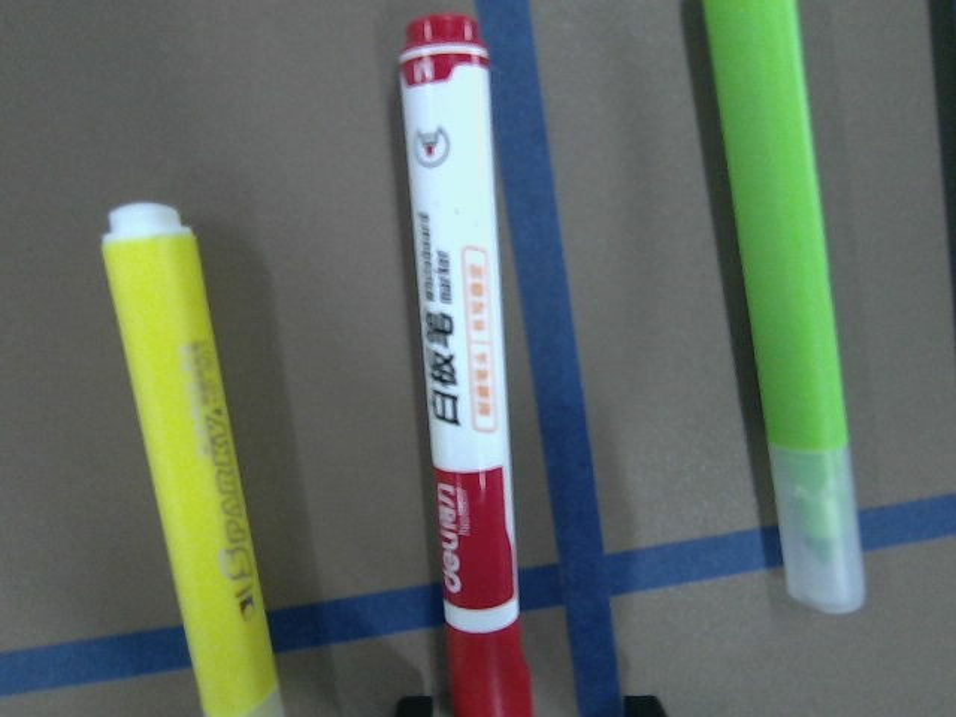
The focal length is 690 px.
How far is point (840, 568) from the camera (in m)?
0.141
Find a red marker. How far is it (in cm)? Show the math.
Pixel: (459, 375)
Opposite edges: (425, 369), (504, 364)
Apparent span = √((504 - 425)² + (369 - 364)²) = 79 px
True span ≈ 1.5 cm
Distance from the camera = focal length × true span / apparent span = 690 × 1.5 / 79 = 13.1 cm
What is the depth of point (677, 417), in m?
0.148
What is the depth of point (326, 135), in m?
0.133
